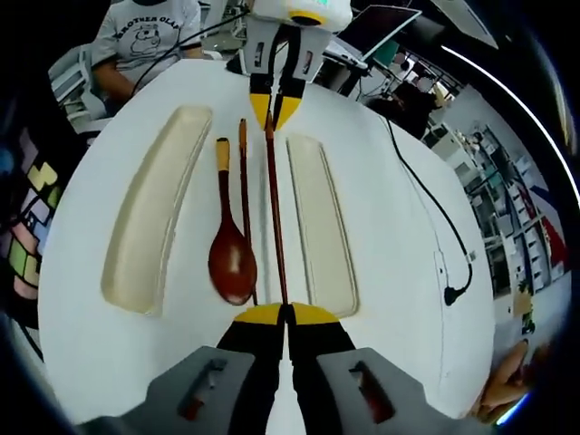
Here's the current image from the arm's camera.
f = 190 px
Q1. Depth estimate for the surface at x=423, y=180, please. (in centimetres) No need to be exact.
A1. 38

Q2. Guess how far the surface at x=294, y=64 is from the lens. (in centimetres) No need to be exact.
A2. 15

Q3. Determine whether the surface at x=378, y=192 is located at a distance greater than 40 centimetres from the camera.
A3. No.

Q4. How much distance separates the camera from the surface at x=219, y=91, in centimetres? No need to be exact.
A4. 26

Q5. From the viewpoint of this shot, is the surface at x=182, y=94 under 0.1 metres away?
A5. No.

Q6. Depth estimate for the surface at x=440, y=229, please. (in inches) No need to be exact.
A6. 13

